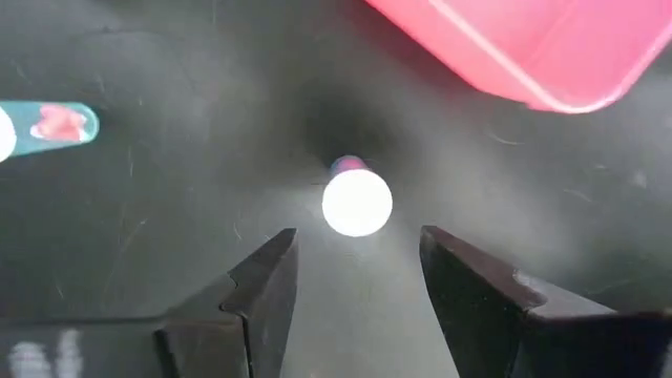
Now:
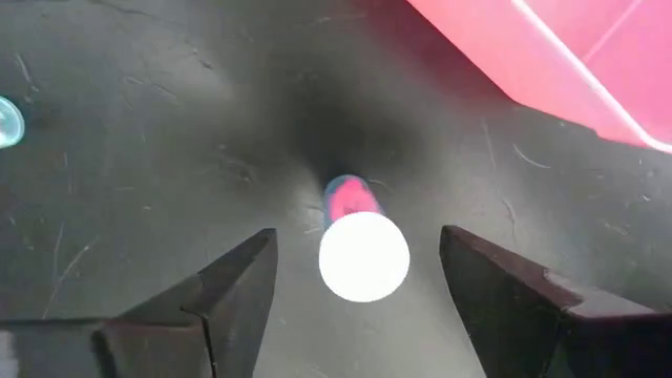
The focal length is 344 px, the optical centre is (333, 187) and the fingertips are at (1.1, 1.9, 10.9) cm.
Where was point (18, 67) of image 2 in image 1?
[97, 83]
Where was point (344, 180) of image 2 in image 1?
[345, 158]
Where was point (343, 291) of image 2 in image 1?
[342, 228]
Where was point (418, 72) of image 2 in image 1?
[405, 74]
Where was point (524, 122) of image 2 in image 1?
[495, 108]
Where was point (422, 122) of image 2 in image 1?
[410, 113]
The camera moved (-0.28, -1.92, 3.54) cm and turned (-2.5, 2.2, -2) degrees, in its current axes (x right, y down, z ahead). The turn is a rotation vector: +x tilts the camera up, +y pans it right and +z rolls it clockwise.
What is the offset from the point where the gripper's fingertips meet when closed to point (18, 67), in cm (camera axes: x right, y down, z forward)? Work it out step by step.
Same point in image 1: (97, 83)
Lens distortion: small
Without the rotation = (97, 83) rotated by (2.5, -2.2, 2) degrees = (77, 54)
Disparity in x = 77 − 18 = 59 px
Pixels from centre = 77 − 333 = -256 px
Depth = (focal length × move right − pixels from centre × move ahead) ÷ disparity = (344 × (-0.28) − (-256) × 3.54) ÷ 59 = (-96.32 − (-906.24)) ÷ 59 = 809.92 ÷ 59 = 13.7 cm
Right of the camera ≈ -12.7 cm
Down from the camera ≈ -4.8 cm
From the fingertips = (right, down, depth) − fingertips = (-12.7, -4.8, 13.7) − (1.1, 1.9, 10.9) = (-13.8, -6.7, 2.8) cm
Is that point where the fingertips would close? no
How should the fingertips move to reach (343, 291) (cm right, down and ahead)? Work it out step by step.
Same point in image 1: (342, 228)
Lens distortion: small
Without the rotation = (342, 228) rotated by (2.5, -2.2, 2) degrees = (328, 213)
Disparity in y = 213 − 291 = -78 px
Pixels from centre = 213 − 187 = 26 px
Depth = (focal length × move down − pixels from centre × move ahead) ÷ disparity = (344 × (-1.92) − 26 × 3.54) ÷ (-78) = (-660.48 − 92.04) ÷ (-78) = -752.52 ÷ (-78) = 9.6 cm
Right of the camera = (x − centre x) × depth ÷ focal length = (343 − 333) × 9.6 ÷ 344 = 0.3 cm
Down from the camera = (y − centre y) × depth ÷ focal length = (291 − 187) × 9.6 ÷ 344 = 2.9 cm
From the fingertips = (right, down, depth) − fingertips = (0.3, 2.9, 9.6) − (1.1, 1.9, 10.9) = (-0.8, 1.0, -1.3) cm
Is that point where the fingertips would close? yes
